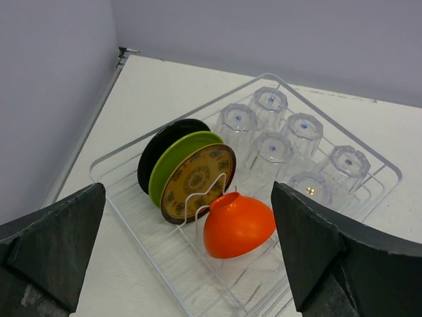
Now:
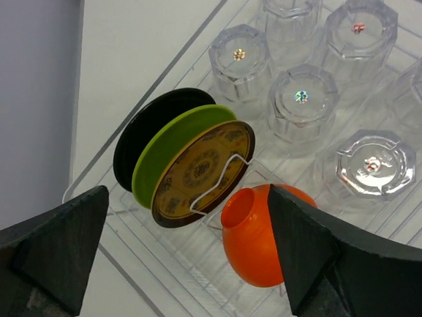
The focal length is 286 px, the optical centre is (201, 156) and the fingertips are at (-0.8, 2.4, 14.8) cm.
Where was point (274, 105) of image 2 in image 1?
[256, 148]
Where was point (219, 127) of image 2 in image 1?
[216, 146]
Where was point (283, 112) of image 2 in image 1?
[261, 153]
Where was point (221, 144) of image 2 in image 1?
[213, 164]
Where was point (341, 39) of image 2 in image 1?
[296, 127]
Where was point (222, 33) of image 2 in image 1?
[230, 105]
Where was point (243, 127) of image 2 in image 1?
[230, 153]
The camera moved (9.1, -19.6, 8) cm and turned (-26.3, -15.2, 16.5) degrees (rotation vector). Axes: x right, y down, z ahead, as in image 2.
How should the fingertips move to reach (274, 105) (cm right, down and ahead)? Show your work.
Match in image 1: (256, 148)
Lens distortion: small
Corrected for the turn = (256, 148) rotated by (26.3, 15.2, -16.5) degrees = (329, -37)
Shift in y = -37 − 105 = -142 px
Pixels from centre = -37 − 156 = -193 px
Depth = (focal length × move down − pixels from centre × move ahead) / shift = (286 × (-19.6) − (-193) × 8) / (-142) = (-5605.6 − (-1544)) / (-142) = -4061.6 / (-142) = 28.6 cm
Right of the camera = (x − centre x) × depth / focal length = (274 − 201) × 28.6 / 286 = 7.3 cm
Down from the camera = (y − centre y) × depth / focal length = (105 − 156) × 28.6 / 286 = -5.1 cm
Offset = (right, down, depth) − fingertips = (7.3, -5.1, 28.6) − (-0.8, 2.4, 14.8) = (8.1, -7.5, 13.8) cm
Between the fingers? no
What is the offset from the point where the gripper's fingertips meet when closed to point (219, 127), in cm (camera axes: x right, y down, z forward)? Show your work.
Match in image 1: (216, 146)
Lens distortion: small
Corrected for the turn = (216, 146) rotated by (26.3, 15.2, -16.5) degrees = (277, -19)
Shift in y = -19 − 127 = -146 px
Pixels from centre = -19 − 156 = -175 px
Depth = (focal length × move down − pixels from centre × move ahead) / shift = (286 × (-19.6) − (-175) × 8) / (-146) = (-5605.6 − (-1400)) / (-146) = -4205.6 / (-146) = 28.8 cm
Right of the camera = (x − centre x) × depth / focal length = (219 − 201) × 28.8 / 286 = 1.8 cm
Down from the camera = (y − centre y) × depth / focal length = (127 − 156) × 28.8 / 286 = -2.9 cm
Offset = (right, down, depth) − fingertips = (1.8, -2.9, 28.8) − (-0.8, 2.4, 14.8) = (2.6, -5.3, 14.0) cm
Between the fingers? no
